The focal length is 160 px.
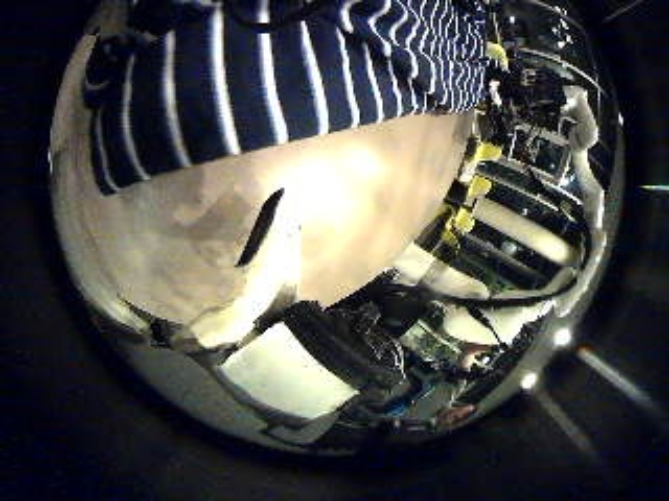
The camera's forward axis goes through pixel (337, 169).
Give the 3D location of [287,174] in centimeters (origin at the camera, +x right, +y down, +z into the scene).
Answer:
(-3.7, 0.4, 11.4)

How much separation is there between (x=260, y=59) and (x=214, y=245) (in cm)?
13.2

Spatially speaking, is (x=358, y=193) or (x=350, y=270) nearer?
(x=358, y=193)

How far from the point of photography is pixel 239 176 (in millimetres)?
94

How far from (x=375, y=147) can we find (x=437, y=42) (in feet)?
0.536

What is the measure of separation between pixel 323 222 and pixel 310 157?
0.068 meters

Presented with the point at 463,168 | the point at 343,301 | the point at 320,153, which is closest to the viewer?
the point at 320,153

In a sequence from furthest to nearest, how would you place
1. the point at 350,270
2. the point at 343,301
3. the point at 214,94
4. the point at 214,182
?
the point at 343,301, the point at 350,270, the point at 214,182, the point at 214,94

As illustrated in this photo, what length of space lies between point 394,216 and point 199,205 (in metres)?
0.237

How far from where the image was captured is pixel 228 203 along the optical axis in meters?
0.095

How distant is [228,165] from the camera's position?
3.48 inches

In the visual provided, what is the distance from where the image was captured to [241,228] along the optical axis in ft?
0.343

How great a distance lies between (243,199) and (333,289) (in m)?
0.210

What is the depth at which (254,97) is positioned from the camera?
0.073 metres

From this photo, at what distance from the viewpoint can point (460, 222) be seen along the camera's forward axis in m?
2.649

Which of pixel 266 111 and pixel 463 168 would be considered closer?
pixel 266 111

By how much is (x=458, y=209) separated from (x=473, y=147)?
134.5 centimetres

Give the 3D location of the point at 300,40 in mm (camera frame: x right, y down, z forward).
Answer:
(-21, -73, 72)

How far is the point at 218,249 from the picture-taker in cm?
9.7

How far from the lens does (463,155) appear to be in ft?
1.262

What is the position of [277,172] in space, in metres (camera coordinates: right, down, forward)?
(-0.043, 0.002, 0.109)

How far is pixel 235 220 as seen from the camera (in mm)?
100

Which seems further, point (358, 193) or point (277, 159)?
point (358, 193)
